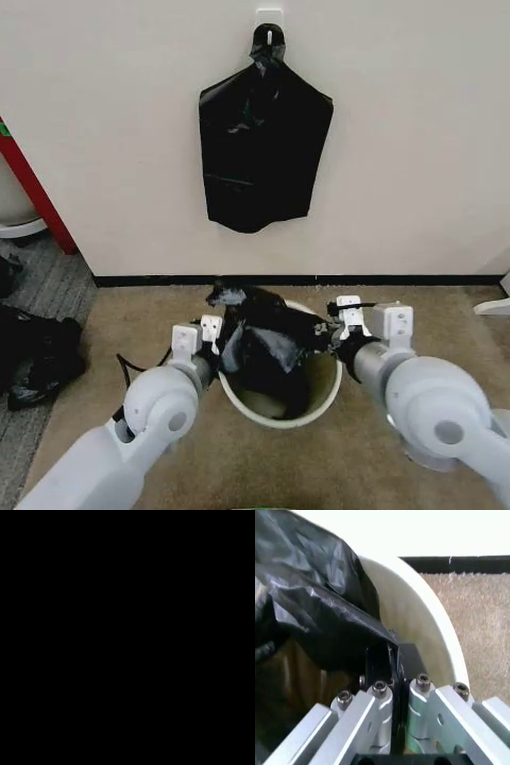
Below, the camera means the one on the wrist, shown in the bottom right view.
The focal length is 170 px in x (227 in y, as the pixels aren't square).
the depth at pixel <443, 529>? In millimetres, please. Around 486 mm.
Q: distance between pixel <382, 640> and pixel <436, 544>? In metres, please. Around 0.487 m.
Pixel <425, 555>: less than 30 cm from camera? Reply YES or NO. NO.
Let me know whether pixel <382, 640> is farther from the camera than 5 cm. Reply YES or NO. YES.
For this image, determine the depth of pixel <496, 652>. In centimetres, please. Around 48.6 cm.
